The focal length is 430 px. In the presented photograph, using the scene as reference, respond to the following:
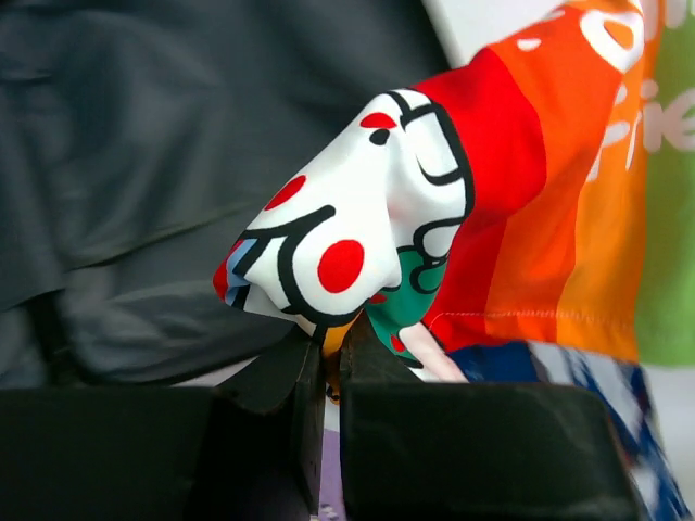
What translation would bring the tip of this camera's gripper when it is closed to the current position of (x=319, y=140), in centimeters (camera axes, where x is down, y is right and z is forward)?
(-15.0, -2.7, 30.0)

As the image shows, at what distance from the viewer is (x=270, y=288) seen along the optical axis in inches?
3.96

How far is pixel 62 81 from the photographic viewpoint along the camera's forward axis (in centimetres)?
43.7

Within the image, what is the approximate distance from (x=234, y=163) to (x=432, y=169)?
37.9cm

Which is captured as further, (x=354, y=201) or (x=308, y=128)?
(x=308, y=128)

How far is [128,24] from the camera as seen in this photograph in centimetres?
43.4

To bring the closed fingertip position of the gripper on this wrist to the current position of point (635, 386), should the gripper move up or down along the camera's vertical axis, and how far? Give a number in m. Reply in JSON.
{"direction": "down", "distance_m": 0.105}

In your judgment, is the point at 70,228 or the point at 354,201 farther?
the point at 70,228

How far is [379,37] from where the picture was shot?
1.351 ft

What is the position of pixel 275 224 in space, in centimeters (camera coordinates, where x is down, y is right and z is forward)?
(-1.0, -1.8, 10.4)

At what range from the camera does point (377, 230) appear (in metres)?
0.109

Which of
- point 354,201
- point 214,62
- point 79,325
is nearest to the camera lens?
point 354,201

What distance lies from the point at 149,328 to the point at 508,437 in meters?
0.437

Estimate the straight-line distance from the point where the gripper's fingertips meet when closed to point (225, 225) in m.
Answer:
0.326

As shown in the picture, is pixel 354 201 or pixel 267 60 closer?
pixel 354 201

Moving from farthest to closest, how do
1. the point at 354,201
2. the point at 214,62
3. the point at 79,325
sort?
the point at 214,62 > the point at 79,325 > the point at 354,201

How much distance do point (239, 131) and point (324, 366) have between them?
39.8cm

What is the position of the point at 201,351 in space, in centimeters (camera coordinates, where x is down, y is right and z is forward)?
(7.6, -13.4, 38.1)

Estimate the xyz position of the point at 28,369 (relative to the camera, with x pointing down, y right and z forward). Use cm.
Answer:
(9.0, -27.9, 36.4)

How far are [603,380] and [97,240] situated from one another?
51.8cm

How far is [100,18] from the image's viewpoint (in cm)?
42.8

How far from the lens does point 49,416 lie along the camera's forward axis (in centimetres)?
3.3

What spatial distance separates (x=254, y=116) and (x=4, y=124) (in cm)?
23.0

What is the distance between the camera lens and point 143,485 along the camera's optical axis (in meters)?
0.031

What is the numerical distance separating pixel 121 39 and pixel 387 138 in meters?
0.457

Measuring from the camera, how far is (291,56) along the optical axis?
44.7 centimetres

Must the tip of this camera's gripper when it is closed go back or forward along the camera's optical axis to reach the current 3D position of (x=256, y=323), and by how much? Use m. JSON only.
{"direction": "forward", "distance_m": 0.249}
